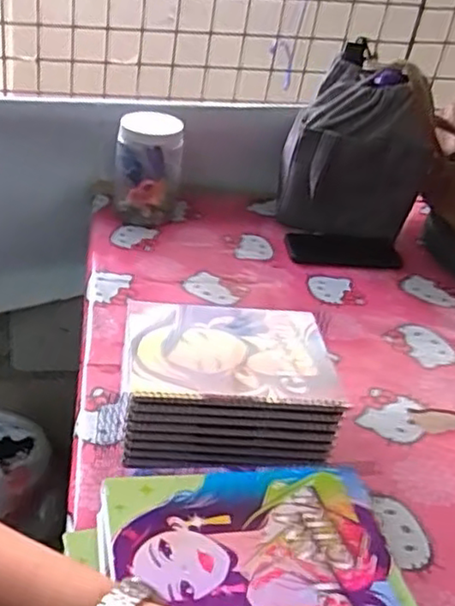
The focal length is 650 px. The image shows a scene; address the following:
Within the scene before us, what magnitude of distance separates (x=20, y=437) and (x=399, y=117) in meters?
0.902

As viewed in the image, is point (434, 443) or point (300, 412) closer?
point (300, 412)

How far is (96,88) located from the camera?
1048 millimetres

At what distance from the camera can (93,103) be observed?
3.458 ft

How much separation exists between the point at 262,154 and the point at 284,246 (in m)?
0.171

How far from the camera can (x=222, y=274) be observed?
0.949m

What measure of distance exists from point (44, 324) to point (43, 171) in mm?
334

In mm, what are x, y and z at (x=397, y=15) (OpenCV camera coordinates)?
(255, -455, 1101)

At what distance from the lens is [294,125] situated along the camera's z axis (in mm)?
1026

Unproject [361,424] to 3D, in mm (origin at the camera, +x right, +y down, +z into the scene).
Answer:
(136, 130, 742)

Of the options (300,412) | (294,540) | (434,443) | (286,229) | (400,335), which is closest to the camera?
(294,540)

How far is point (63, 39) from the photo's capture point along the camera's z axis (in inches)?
39.47

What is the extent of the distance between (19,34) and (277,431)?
2.483ft

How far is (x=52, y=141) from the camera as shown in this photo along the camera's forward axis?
1.061 metres

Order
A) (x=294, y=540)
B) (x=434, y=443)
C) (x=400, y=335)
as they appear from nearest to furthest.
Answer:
1. (x=294, y=540)
2. (x=434, y=443)
3. (x=400, y=335)

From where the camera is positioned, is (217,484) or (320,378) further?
(320,378)

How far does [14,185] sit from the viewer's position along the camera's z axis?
1.071 metres

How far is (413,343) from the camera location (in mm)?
877

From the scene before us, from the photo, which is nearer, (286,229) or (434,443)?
(434,443)

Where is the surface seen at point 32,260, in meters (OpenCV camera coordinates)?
(-0.355, -0.078, 1.128)

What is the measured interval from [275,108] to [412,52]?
0.244 metres

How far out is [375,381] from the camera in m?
0.804

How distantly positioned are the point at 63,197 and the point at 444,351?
0.641 meters
